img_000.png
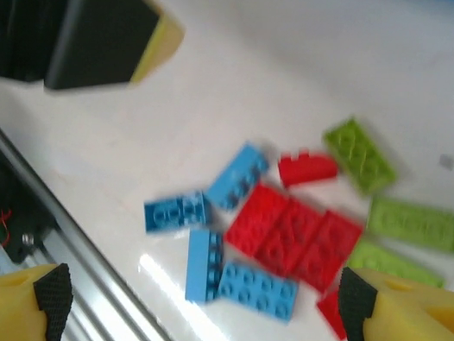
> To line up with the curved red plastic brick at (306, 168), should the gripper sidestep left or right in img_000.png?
Right.
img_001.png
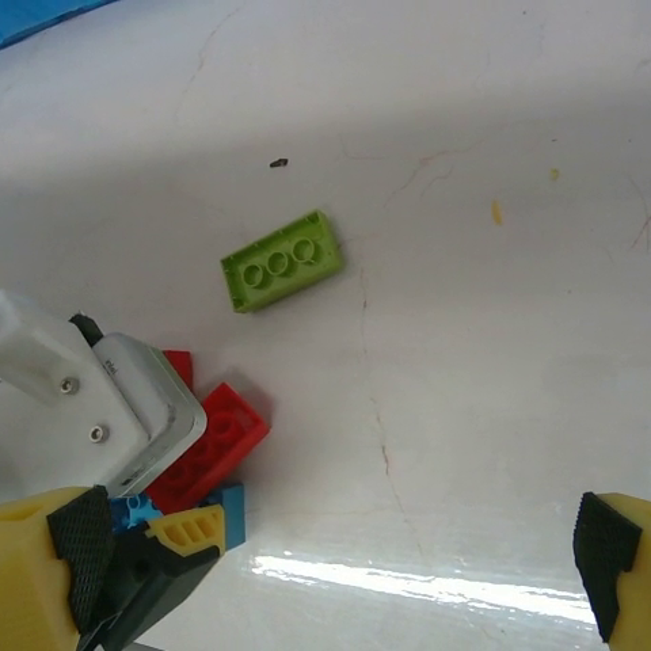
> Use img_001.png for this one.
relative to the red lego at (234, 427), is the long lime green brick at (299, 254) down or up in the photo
Up.
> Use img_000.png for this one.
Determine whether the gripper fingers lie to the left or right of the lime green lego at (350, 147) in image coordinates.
Left.
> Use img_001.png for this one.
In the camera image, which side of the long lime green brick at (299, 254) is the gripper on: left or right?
Right.
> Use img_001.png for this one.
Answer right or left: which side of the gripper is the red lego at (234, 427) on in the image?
Left.
